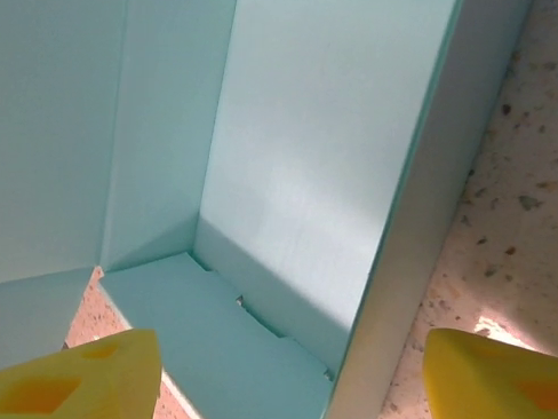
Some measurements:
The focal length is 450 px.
1. how much do i slide the jaws over and up or down so they're lined up on the box @ (248, 136)
Answer in centimetres. Just the number. Count right and down as positive.
-1.4, -1.7
2. Along the gripper's pointing direction, would the box @ (248, 136) lie beyond a 20 cm advance?
No
